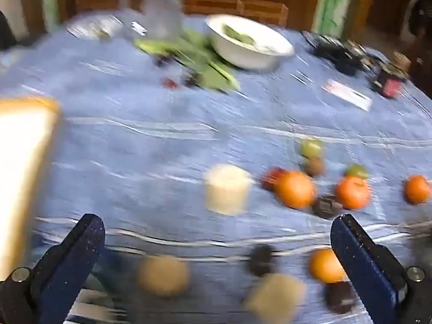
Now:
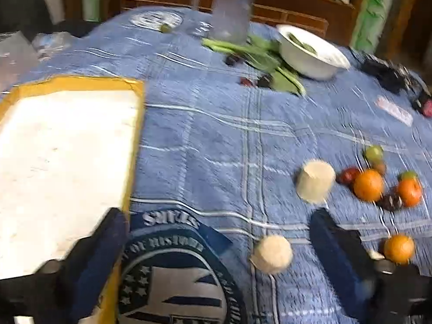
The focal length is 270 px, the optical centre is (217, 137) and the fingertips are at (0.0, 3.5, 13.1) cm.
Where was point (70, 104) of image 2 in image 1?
out of view
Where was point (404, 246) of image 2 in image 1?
[328, 262]
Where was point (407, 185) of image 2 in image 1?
[348, 184]
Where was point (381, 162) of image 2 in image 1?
[318, 158]
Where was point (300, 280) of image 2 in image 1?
[197, 303]
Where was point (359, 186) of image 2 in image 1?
[282, 191]
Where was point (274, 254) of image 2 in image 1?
[164, 276]
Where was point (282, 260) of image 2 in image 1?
[172, 283]
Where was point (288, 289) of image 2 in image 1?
[182, 313]
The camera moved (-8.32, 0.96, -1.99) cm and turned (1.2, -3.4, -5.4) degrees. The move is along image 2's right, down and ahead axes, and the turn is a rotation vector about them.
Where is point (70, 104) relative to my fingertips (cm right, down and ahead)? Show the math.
Match in image 1: out of view, so can't triangulate
Depth by eye ≈ 29.6 cm
Right of the camera ≈ -18.2 cm
Down from the camera ≈ -4.1 cm
From the fingertips = (right, down, depth) - fingertips = (-18.2, -4.1, 29.6) - (0.0, 3.5, 13.1) = (-18.2, -7.6, 16.5) cm
Between the fingers? no
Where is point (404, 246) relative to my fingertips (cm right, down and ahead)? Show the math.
Match in image 1: (328, 262)
Lens distortion: too large to triangulate
Depth by eye ≈ 18.9 cm
Right of the camera ≈ 17.2 cm
Down from the camera ≈ 10.1 cm
From the fingertips = (right, down, depth) - fingertips = (17.2, 10.1, 18.9) - (0.0, 3.5, 13.1) = (17.2, 6.6, 5.8) cm
Between the fingers? no
